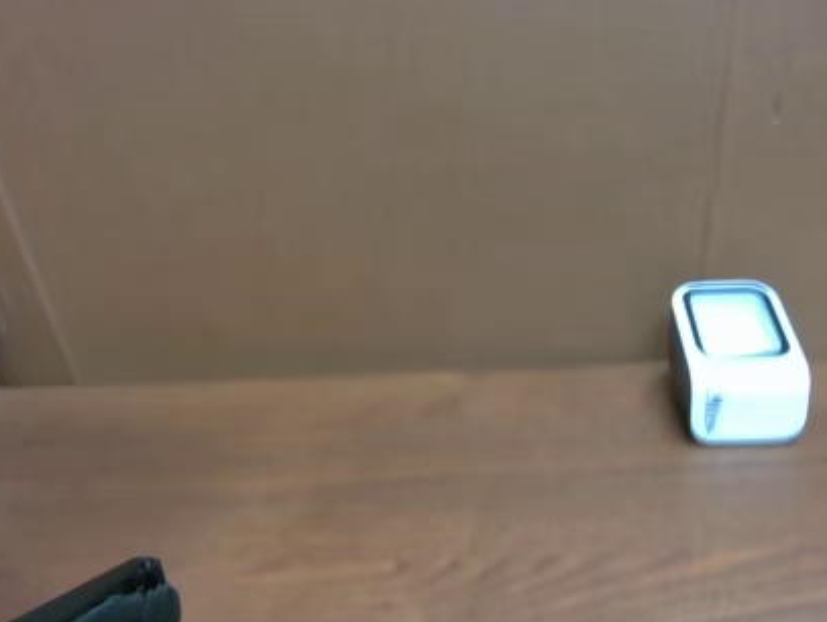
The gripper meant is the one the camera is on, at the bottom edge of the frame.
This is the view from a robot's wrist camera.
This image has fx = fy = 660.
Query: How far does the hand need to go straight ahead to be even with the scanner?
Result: 14.9 inches more.
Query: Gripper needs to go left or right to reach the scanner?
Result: Right.
